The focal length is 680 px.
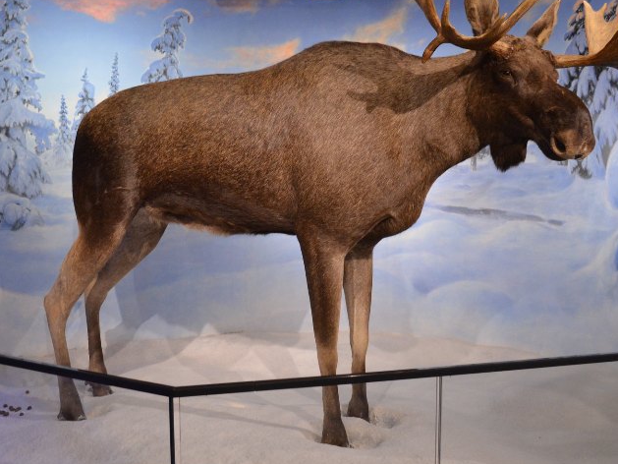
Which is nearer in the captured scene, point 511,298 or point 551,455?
point 551,455

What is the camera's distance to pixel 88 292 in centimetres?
431

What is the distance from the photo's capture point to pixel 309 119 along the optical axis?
3353mm

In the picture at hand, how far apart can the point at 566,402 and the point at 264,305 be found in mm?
3901

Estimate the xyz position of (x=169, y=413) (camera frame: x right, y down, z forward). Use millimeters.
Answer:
(-386, 502, 1882)

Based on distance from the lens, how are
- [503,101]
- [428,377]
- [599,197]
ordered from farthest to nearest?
[599,197] > [503,101] > [428,377]

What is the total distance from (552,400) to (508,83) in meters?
1.44

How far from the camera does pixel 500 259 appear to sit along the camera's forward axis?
5564mm

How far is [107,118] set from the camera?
12.7 ft

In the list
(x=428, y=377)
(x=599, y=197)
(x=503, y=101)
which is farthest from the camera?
(x=599, y=197)

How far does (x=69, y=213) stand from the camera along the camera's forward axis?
18.1 feet

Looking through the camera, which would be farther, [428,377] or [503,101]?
[503,101]

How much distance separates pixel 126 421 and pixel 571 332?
13.1ft

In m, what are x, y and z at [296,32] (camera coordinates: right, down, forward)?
(-0.11, -1.72, 5.86)

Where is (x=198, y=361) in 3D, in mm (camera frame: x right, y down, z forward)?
(-845, 992, 5216)

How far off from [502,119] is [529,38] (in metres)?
0.40

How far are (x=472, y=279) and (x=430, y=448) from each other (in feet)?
11.9

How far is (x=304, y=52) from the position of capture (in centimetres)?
364

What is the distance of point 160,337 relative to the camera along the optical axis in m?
5.89

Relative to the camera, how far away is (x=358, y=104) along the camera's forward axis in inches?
131

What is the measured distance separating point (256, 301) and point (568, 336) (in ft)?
8.59

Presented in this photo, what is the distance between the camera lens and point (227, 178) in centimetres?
353

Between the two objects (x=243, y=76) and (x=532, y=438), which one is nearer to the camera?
(x=532, y=438)
